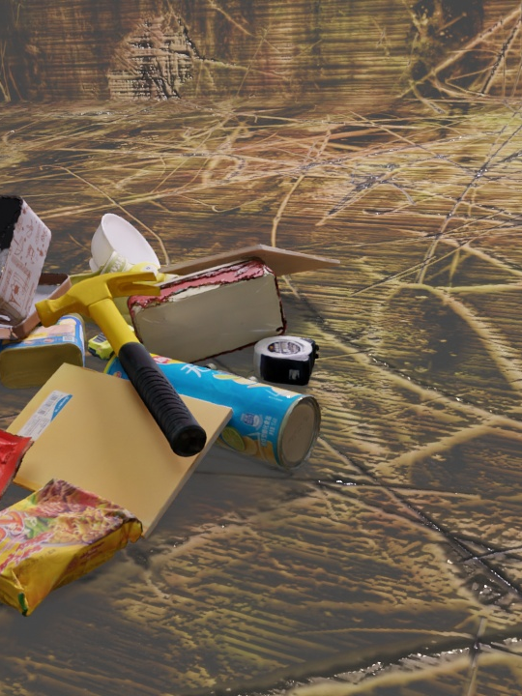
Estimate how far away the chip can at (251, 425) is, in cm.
84.4
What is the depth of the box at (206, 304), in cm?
100.0
